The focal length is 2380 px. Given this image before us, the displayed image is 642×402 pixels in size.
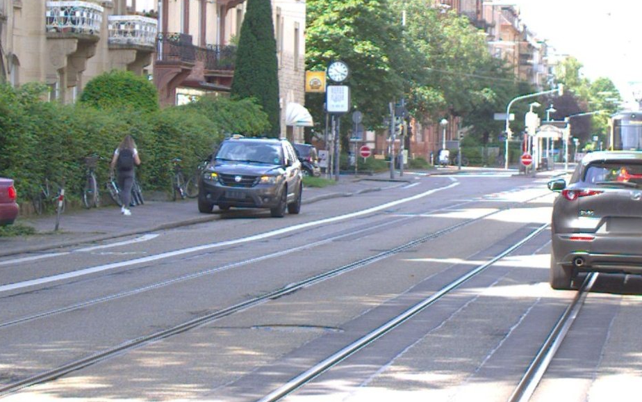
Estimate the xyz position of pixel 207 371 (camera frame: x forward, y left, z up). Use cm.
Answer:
(1574, 75, -111)

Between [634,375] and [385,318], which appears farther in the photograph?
[385,318]

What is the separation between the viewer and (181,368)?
16.0m

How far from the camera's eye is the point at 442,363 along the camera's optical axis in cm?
1686

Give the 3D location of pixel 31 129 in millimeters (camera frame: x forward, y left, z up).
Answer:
(43754, 5344, 1305)

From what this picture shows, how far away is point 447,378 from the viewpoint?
1583 centimetres

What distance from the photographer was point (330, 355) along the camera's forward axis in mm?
17229

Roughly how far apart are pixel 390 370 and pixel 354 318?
185 inches

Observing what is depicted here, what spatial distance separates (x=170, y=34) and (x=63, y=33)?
966 cm

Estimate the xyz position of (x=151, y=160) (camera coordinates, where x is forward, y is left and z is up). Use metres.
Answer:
(48.08, 3.41, 0.81)

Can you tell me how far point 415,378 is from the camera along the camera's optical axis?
51.5 ft

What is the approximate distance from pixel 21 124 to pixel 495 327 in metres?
24.2

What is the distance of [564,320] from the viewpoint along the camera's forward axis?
2156cm

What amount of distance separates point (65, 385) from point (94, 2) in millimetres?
54545

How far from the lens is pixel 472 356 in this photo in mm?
17594

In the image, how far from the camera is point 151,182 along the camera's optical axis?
158ft

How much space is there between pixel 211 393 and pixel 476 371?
8.54 feet

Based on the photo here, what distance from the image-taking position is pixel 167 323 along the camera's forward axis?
20137mm

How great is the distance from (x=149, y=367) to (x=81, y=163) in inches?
1221

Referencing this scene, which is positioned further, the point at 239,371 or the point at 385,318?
the point at 385,318
